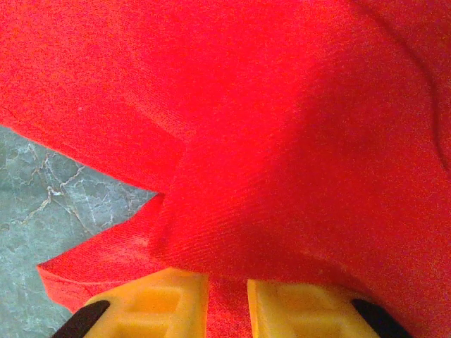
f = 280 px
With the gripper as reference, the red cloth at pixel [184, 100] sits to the left.
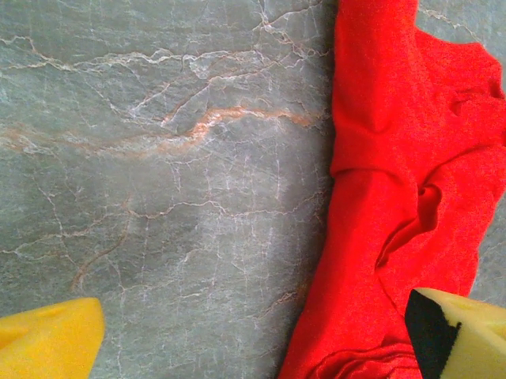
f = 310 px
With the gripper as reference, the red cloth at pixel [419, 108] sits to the right.
